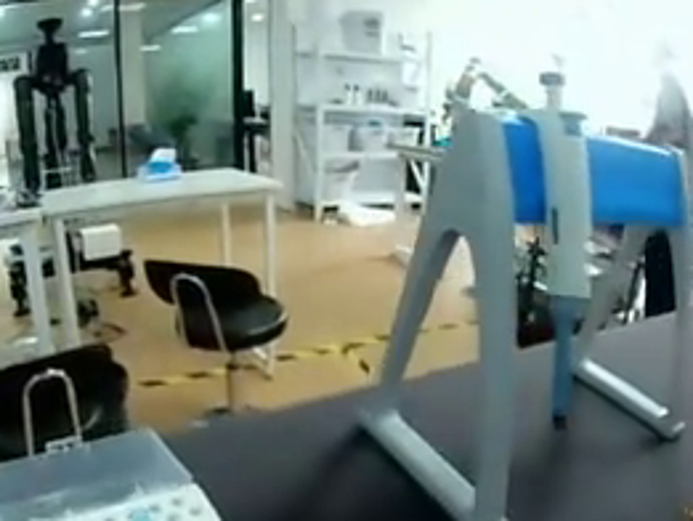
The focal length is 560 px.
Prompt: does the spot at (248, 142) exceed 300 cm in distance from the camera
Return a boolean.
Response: True

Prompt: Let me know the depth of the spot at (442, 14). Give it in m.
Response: I'd estimate 5.264 m.

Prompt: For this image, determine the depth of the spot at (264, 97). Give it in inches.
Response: It's about 228.0 in away.

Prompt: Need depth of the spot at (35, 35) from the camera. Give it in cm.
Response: It's about 470.5 cm away.

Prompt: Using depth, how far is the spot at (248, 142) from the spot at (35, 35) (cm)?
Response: approx 253.8 cm

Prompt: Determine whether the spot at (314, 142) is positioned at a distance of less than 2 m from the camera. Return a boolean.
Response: False

